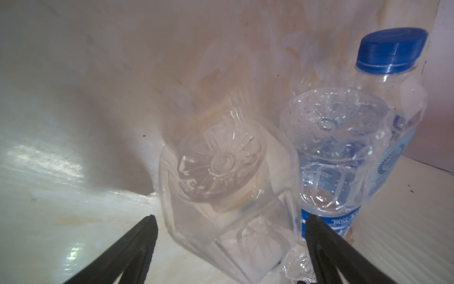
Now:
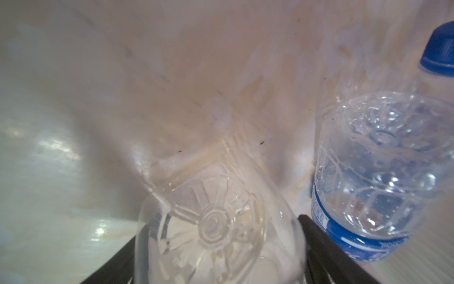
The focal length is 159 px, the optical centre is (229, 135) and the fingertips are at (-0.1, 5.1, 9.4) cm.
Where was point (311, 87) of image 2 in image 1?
[267, 82]
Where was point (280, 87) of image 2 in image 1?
[236, 80]
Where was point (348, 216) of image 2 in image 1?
[303, 196]
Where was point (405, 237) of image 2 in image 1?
[351, 212]
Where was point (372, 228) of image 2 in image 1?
[323, 204]
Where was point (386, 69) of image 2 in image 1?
[334, 70]
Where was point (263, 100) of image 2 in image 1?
[222, 91]
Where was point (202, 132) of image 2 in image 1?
[165, 117]
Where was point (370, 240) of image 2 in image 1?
[326, 218]
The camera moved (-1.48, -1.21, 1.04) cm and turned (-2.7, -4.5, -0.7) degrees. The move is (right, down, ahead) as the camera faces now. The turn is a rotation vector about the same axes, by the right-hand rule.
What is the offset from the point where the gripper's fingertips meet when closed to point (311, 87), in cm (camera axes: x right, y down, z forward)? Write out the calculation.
Match in image 1: (267, 82)
Lens distortion: small
With the camera's turn undone = (267, 82) rotated by (2.7, 4.5, 0.7) degrees = (282, 73)
Parallax in x = 282 − 311 = -29 px
Pixels from centre = 282 − 229 = 53 px
Depth = (focal length × move right − pixels from centre × move ahead) / parallax = (159 × (-1.48) − 53 × 1.04) / (-29) = (-235.32 − 55.12) / (-29) = -290.44 / (-29) = 10.0 cm
Right of the camera ≈ 5.2 cm
Down from the camera ≈ -2.8 cm
From the fingertips = (right, down, depth) − fingertips = (5.2, -2.8, 10.0) − (-0.1, 5.1, 9.4) = (5.3, -7.9, 0.6) cm
Would closing now pinch that exact spot? no
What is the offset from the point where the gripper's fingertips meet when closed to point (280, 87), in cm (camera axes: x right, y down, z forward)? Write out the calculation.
Match in image 1: (236, 80)
Lens distortion: small
With the camera's turn undone = (236, 80) rotated by (2.7, 4.5, 0.7) degrees = (250, 71)
Parallax in x = 250 − 280 = -30 px
Pixels from centre = 250 − 229 = 21 px
Depth = (focal length × move right − pixels from centre × move ahead) / parallax = (159 × (-1.48) − 21 × 1.04) / (-30) = (-235.32 − 21.84) / (-30) = -257.16 / (-30) = 8.6 cm
Right of the camera ≈ 2.7 cm
Down from the camera ≈ -2.4 cm
From the fingertips = (right, down, depth) − fingertips = (2.7, -2.4, 8.6) − (-0.1, 5.1, 9.4) = (2.8, -7.5, -0.8) cm
Would closing now pinch that exact spot? no
